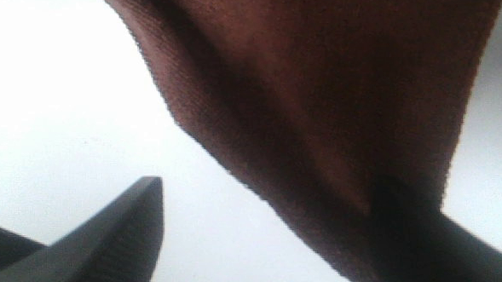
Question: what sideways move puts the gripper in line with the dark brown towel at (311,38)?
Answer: right 1.3 cm

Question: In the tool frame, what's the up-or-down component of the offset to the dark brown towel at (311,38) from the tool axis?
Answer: up 4.4 cm

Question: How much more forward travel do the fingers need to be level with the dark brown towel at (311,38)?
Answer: roughly 1.8 cm

